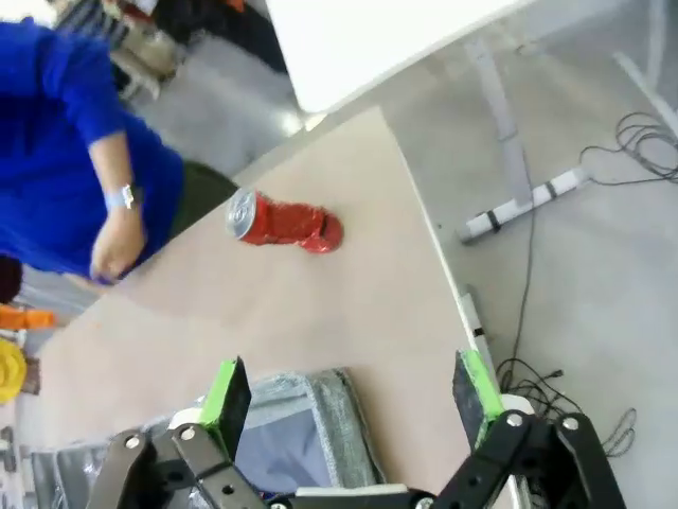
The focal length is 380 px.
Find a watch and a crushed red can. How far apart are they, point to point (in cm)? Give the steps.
Watch: pixel (128, 196), depth ≈ 53.5 cm
Crushed red can: pixel (260, 220), depth ≈ 34.5 cm
Difference in the image plane ≈ 26.7 cm
Depth difference = 53.5 − 34.5 = 19.0 cm
Straight-line distance = √(difference in the image plane² + depth difference²) = √(26.7² + 19.0²) = 32.8 cm
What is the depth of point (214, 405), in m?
0.11
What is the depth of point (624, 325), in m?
0.88
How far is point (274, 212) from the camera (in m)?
0.36
